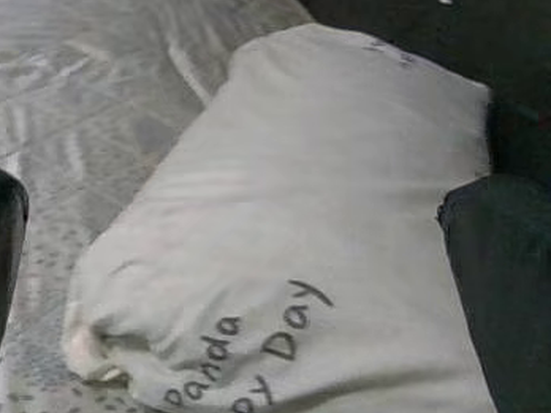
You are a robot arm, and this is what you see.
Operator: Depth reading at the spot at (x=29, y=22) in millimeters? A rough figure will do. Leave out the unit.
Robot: 962
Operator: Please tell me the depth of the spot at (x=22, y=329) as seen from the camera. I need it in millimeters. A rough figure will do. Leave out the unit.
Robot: 518
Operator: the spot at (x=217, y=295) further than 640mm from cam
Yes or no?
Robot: No
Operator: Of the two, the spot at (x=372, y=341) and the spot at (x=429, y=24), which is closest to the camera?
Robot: spot at (x=372, y=341)
